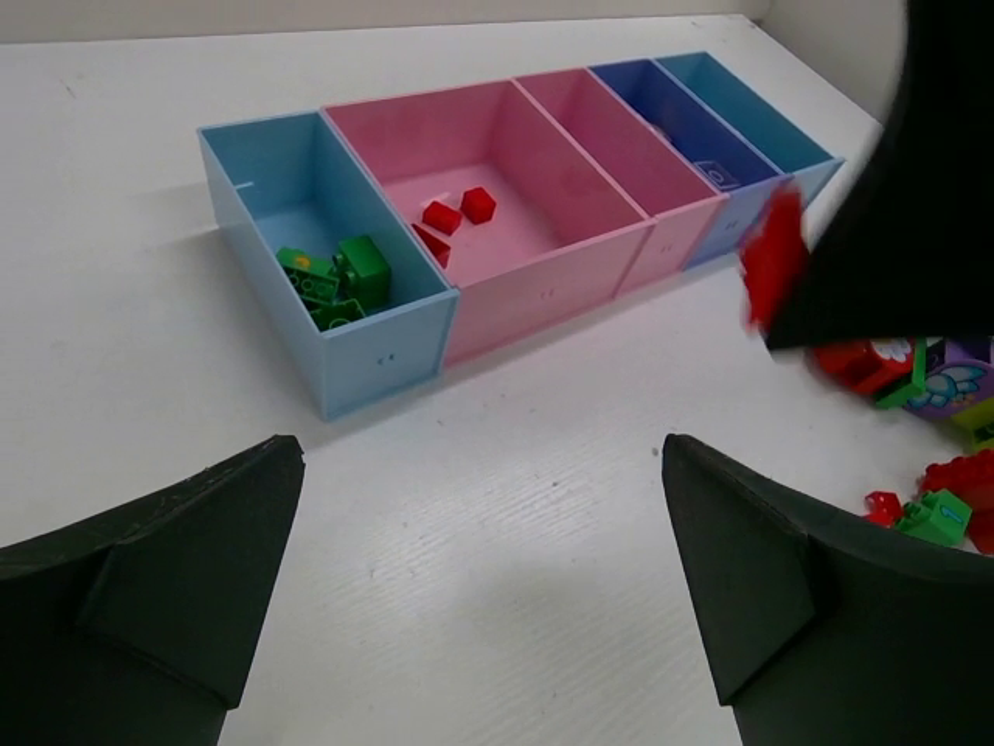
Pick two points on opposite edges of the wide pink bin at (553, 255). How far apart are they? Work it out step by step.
Physical size: about 17.9 cm
Edge pixels: (452, 90), (562, 318)
Size in pixels = sqrt((562 - 452)^2 + (318 - 90)^2) = 253 px
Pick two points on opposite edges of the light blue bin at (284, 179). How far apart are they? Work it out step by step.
Physical size: about 18.0 cm
Edge pixels: (261, 120), (409, 388)
Size in pixels = sqrt((409 - 261)^2 + (388 - 120)^2) = 306 px
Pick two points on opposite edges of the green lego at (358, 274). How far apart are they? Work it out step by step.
Physical size: about 2.8 cm
Edge pixels: (342, 280), (388, 265)
Size in pixels = sqrt((388 - 342)^2 + (280 - 265)^2) = 48 px
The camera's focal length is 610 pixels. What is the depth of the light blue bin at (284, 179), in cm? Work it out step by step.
Depth = focal length * physical size / size in pixels = 610 * 18.0 / 306 = 35.9 cm
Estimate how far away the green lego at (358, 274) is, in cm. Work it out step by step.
Depth = focal length * physical size / size in pixels = 610 * 2.8 / 48 = 35.6 cm
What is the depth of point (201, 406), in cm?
32.0
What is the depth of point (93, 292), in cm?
34.5
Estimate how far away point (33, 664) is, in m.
0.067
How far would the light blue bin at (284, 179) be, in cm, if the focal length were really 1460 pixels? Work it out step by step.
Depth = focal length * physical size / size in pixels = 1460 * 18.0 / 306 = 85.9 cm
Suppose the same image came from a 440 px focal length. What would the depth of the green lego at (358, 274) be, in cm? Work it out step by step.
Depth = focal length * physical size / size in pixels = 440 * 2.8 / 48 = 25.7 cm
